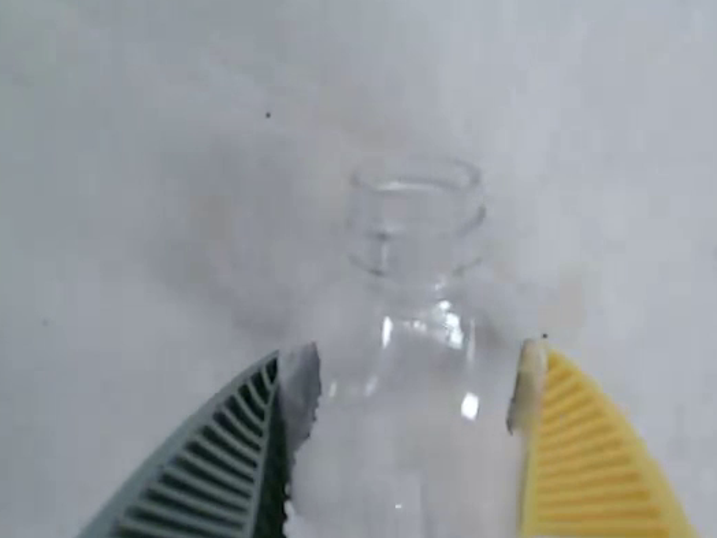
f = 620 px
Camera distance of the spot at pixel (366, 226) in metres? No need to be exact. Leave out the unit.

0.12

The spot at pixel (593, 160) is how far from the spot at pixel (236, 488) in metres? No need to be exact. Leave out the unit.

0.08

the spot at pixel (266, 84) or the spot at pixel (236, 488) nearer to camera

spot at pixel (236, 488)

depth of the spot at pixel (593, 160)
I need it in metres. No need to be exact. Leave out the unit.

0.12

What is the distance between the camera and the spot at pixel (264, 82) in metres? No need to be exact. Leave out the unit.

0.11

